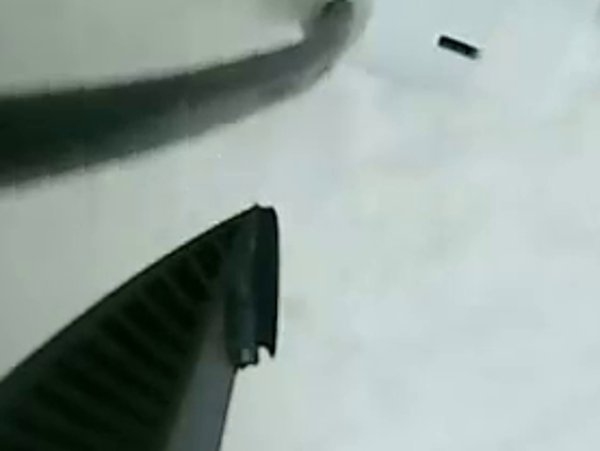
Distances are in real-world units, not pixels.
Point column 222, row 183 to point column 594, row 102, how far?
Close to 67 millimeters.
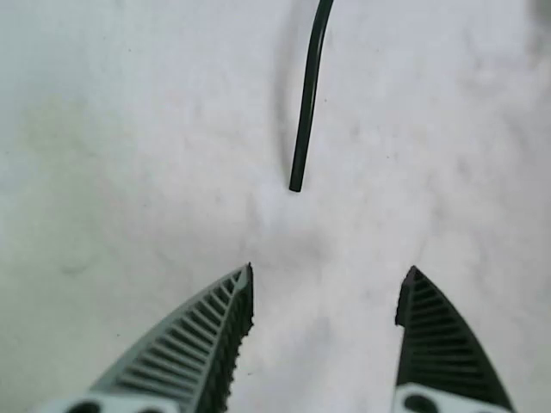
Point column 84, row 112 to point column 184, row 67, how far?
Close to 49 millimeters.
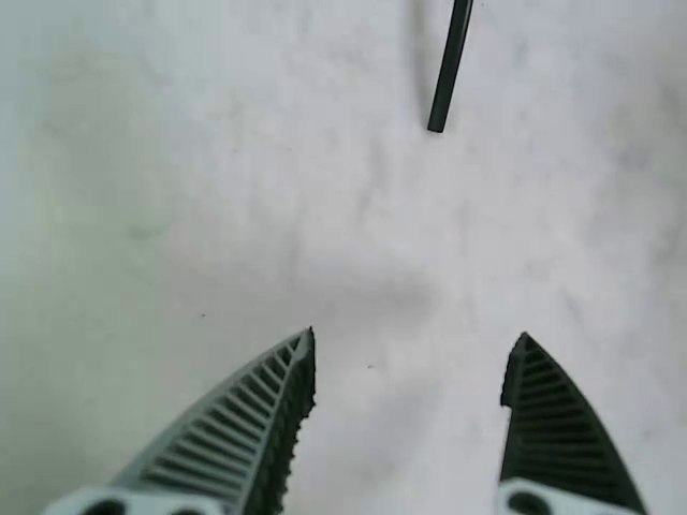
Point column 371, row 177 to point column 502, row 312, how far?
Close to 58 millimeters.
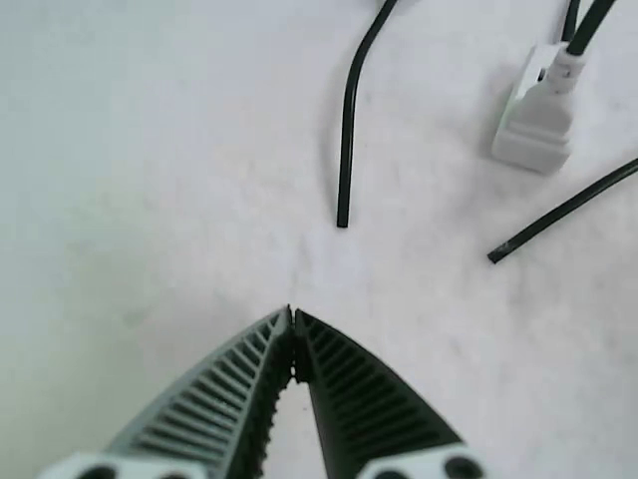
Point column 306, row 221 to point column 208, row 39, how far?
Close to 124 millimeters.
